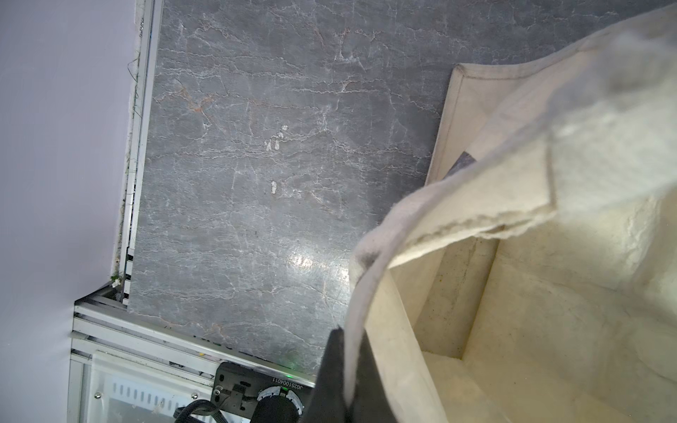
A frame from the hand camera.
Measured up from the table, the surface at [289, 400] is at 0.016m.
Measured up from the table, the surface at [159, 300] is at 0.000m.
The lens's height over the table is 0.289m.
